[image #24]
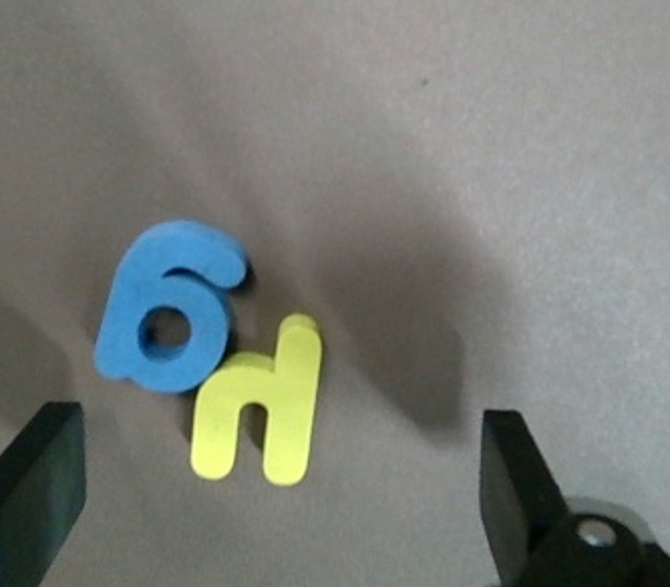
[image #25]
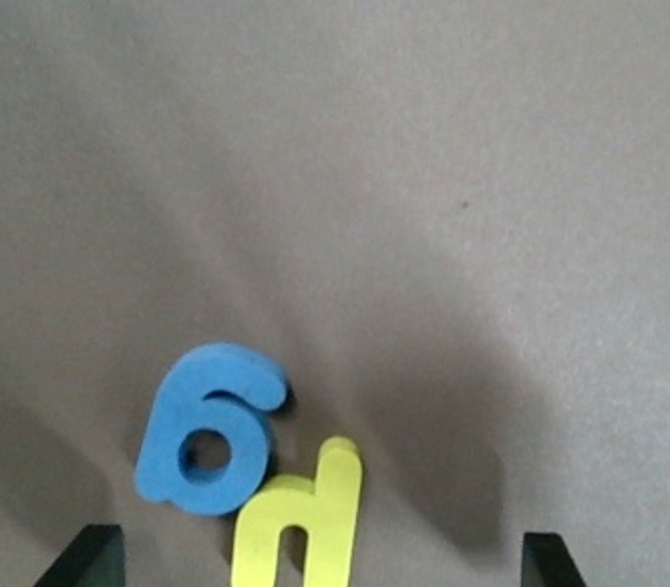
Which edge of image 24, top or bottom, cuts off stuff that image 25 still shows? top
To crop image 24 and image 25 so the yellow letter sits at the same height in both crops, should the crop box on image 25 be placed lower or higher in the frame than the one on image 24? lower
